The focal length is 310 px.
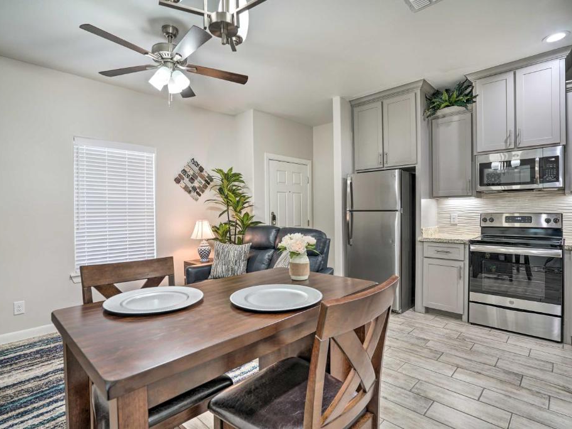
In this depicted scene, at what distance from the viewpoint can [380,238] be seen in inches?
149

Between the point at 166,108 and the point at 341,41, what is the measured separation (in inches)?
98.9

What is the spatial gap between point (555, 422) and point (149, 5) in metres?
3.76

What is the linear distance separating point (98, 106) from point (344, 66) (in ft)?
9.26

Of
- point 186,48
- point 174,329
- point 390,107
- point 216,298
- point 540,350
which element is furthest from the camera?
point 390,107

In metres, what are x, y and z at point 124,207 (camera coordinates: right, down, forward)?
(-1.96, -0.08, 3.81)

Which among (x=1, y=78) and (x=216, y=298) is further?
(x=1, y=78)

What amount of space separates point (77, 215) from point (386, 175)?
11.6 ft

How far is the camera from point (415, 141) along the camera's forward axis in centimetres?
377

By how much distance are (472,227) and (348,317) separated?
12.1 ft

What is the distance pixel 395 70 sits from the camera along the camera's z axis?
3.43 metres

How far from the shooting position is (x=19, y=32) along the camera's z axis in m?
2.64

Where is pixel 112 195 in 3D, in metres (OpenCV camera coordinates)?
(-2.07, -0.23, 3.73)

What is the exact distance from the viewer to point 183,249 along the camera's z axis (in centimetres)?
436

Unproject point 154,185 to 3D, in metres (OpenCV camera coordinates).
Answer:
(-1.71, -0.38, 4.07)

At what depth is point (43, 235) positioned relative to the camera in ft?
10.6

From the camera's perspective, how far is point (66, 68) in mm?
3279

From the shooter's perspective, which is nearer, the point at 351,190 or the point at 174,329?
the point at 174,329

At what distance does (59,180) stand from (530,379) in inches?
180

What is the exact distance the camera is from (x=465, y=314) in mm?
3378

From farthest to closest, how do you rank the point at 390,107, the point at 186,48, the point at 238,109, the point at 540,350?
the point at 238,109, the point at 390,107, the point at 540,350, the point at 186,48

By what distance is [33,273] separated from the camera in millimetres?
3174

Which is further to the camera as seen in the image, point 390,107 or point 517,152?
point 390,107
